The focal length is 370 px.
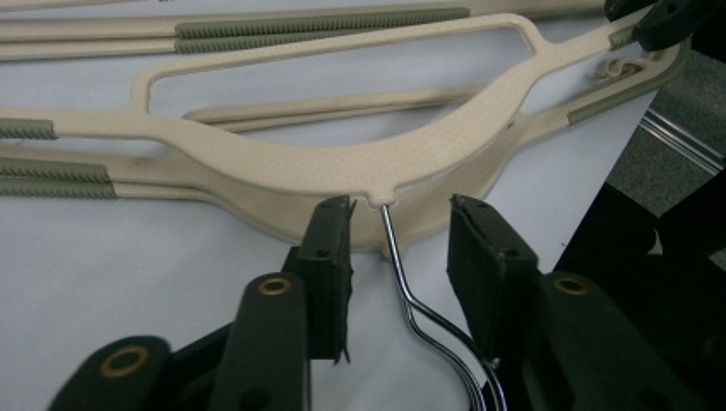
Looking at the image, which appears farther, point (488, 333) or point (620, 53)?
point (620, 53)

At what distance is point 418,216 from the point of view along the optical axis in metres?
0.15

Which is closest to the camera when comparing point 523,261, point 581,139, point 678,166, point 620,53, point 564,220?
point 523,261

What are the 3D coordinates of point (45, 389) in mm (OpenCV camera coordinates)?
(-100, 58, 116)

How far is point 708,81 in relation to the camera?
1.20m

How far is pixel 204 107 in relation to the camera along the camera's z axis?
166mm

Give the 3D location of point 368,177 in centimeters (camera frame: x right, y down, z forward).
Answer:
(0.1, -0.7, 9.6)

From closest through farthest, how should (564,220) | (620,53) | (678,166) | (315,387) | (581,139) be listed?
(315,387)
(564,220)
(581,139)
(620,53)
(678,166)

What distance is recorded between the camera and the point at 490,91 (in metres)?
0.13

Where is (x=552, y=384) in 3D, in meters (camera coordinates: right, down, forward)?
(0.032, 0.030, 0.062)

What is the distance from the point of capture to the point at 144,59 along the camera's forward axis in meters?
0.17

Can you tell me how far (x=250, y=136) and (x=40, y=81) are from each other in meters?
0.09

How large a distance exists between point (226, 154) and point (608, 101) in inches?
7.48

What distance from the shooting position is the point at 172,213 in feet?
0.47

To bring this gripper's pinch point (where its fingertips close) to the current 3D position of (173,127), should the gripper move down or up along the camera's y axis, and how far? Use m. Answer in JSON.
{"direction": "up", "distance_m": 0.028}

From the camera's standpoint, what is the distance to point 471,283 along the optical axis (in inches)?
3.44

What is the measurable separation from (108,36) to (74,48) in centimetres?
1.5

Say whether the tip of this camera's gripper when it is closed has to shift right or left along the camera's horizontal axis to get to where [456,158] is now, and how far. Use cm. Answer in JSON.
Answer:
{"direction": "right", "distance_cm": 1.8}

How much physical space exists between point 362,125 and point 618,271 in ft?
0.82

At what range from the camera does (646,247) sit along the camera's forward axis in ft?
1.02

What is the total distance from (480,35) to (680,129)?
4.113 ft

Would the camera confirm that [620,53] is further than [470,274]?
Yes

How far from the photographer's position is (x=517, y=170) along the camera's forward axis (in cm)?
17.3

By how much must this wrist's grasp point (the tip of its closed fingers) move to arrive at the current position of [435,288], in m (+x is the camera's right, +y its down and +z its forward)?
(0.019, 0.025, 0.032)

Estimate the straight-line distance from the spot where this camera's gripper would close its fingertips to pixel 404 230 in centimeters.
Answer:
3.6

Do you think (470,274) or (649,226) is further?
(649,226)

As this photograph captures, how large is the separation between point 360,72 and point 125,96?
10.7 centimetres
